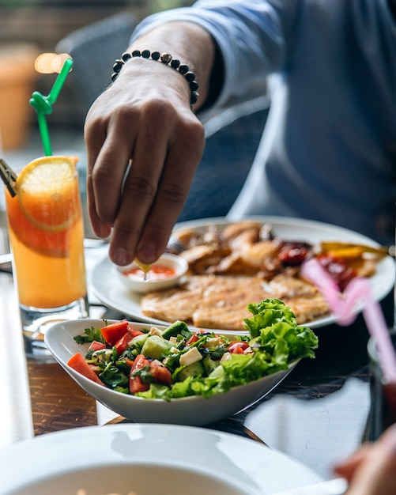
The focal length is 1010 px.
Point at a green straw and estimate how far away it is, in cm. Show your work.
Position in the image: (47, 104)
Opposite edges: (45, 154), (66, 58)
Size in the image = sqrt((66 - 45)^2 + (154 - 58)^2) = 98 px
Actual size: about 7.6 cm
Depth = focal length * actual size / size in the image = 1010 * 7.6 / 98 = 78.3 cm
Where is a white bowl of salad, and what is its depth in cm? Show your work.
Position in the image: (180, 363)
Opposite edges: (64, 368), (313, 356)
Size in the image = sqrt((313 - 64)^2 + (368 - 356)^2) = 249 px
Actual size: about 16.4 cm
Depth = focal length * actual size / size in the image = 1010 * 16.4 / 249 = 66.5 cm
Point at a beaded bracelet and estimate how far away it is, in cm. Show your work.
Position in the image: (164, 61)
Opposite edges: (121, 55), (198, 83)
Size in the image = sqrt((198 - 121)^2 + (83 - 55)^2) = 82 px
Actual size: about 6.6 cm
Depth = focal length * actual size / size in the image = 1010 * 6.6 / 82 = 81.3 cm
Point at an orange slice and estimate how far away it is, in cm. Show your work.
Position in the image: (47, 193)
Opposite edges: (47, 156), (48, 231)
Size in the image = sqrt((48 - 47)^2 + (231 - 156)^2) = 75 px
Actual size: about 5.8 cm
Depth = focal length * actual size / size in the image = 1010 * 5.8 / 75 = 78.1 cm
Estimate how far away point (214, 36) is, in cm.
98.4
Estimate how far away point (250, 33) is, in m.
1.073
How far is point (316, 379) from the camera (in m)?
0.740
